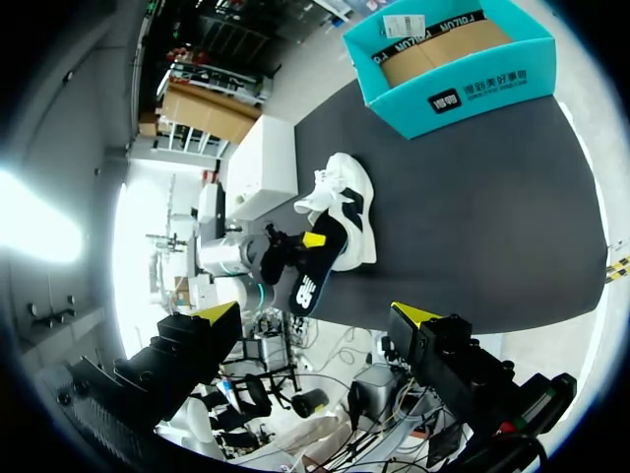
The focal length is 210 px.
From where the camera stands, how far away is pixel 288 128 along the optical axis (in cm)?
72.4

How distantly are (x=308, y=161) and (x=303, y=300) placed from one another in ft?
1.574

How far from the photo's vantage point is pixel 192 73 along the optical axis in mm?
2092

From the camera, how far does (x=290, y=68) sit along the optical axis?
2473mm

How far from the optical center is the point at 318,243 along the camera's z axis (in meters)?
0.406

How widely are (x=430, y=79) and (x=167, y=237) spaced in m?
1.913

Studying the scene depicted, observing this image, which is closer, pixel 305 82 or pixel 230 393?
pixel 230 393

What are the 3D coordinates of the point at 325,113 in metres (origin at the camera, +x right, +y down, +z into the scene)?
(0.029, -0.396, 0.617)

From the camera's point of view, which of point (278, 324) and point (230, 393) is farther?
point (278, 324)

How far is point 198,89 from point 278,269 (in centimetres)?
350.5

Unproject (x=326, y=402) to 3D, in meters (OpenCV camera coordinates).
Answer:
(0.092, 1.614, 1.493)

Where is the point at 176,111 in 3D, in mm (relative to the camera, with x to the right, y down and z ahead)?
(-2373, -2045, 2498)

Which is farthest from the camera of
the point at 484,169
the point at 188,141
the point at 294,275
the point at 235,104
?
the point at 188,141

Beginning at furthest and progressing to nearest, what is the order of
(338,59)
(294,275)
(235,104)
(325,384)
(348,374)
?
(235,104), (338,59), (325,384), (348,374), (294,275)

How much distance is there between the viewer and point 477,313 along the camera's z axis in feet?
0.887

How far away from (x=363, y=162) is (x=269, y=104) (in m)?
3.182

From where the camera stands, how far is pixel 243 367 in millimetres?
2063

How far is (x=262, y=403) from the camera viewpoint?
1632 millimetres

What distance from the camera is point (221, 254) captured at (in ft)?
1.618

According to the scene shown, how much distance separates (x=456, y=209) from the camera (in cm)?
32.1

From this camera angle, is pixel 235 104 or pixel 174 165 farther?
pixel 174 165

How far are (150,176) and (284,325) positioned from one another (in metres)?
4.512

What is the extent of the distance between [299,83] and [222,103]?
143.2 centimetres
